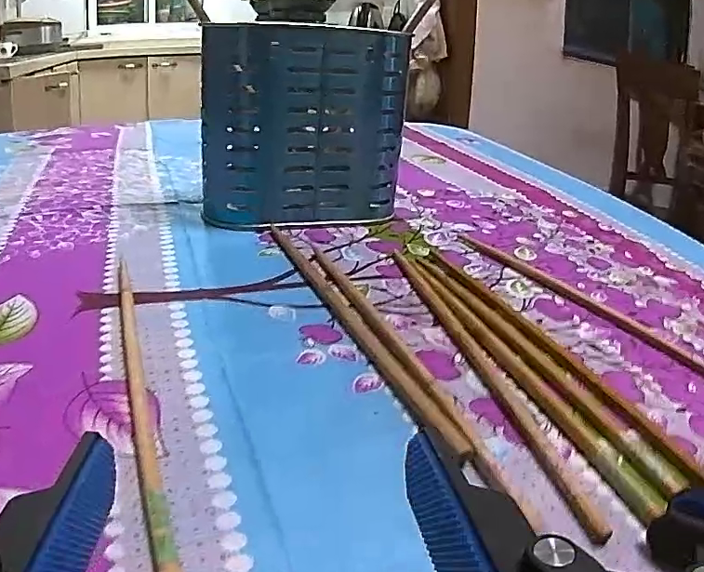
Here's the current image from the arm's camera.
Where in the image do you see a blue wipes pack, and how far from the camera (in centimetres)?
Not in this picture
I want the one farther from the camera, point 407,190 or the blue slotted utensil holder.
Point 407,190
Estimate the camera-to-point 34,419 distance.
~19.0cm
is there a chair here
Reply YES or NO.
YES
